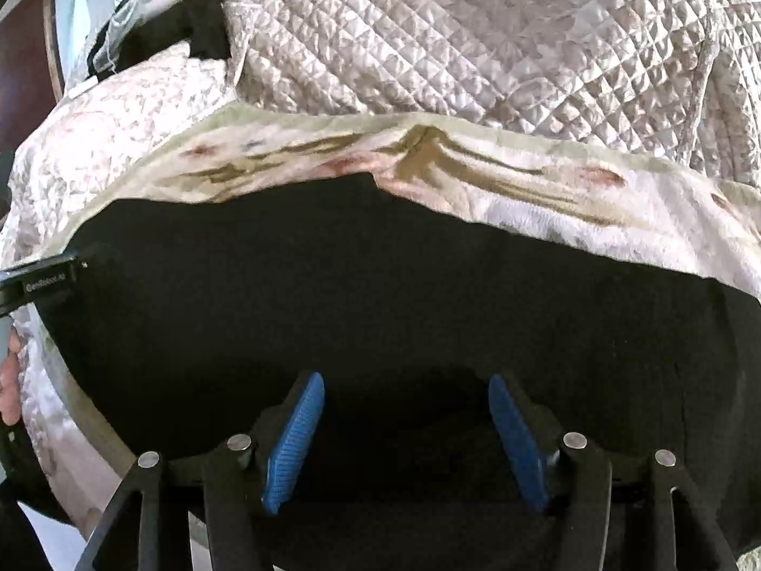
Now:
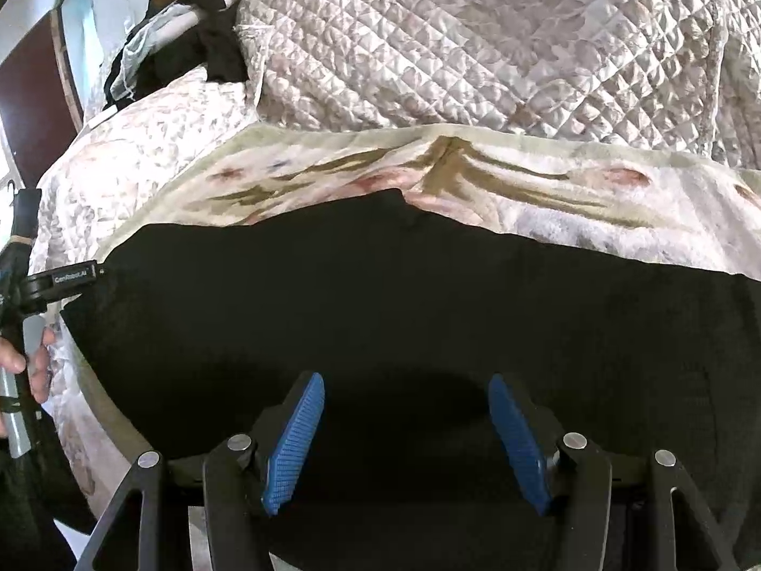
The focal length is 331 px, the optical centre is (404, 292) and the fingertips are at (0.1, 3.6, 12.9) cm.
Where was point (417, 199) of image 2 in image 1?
[388, 184]
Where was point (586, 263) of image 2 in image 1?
[560, 258]
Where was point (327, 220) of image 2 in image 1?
[298, 201]
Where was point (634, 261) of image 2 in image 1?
[604, 258]
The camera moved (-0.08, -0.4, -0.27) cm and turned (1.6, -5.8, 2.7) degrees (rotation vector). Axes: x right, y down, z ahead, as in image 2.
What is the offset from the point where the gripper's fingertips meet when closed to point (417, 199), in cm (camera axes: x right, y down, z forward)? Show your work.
In image 1: (388, 184)
Lens distortion: small
With the camera's turn undone = (388, 184) rotated by (-1.6, 5.8, -2.7) degrees = (417, 194)
Disparity in y = 194 - 199 = -5 px, too small to triangulate
Depth by eye: about 27.5 cm
Right of the camera: about 1.1 cm
Down from the camera: about -7.9 cm
From the fingertips = (right, down, depth) - fingertips = (1.1, -7.9, 27.5) - (0.1, 3.6, 12.9) = (1.0, -11.5, 14.6) cm
Between the fingers? no
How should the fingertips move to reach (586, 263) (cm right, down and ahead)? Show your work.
In image 1: (560, 258)
Lens distortion: too large to triangulate
Depth by eye: about 17.6 cm
Right of the camera: about 10.9 cm
Down from the camera: about -1.7 cm
From the fingertips = (right, down, depth) - fingertips = (10.9, -1.7, 17.6) - (0.1, 3.6, 12.9) = (10.8, -5.3, 4.7) cm
Between the fingers? no
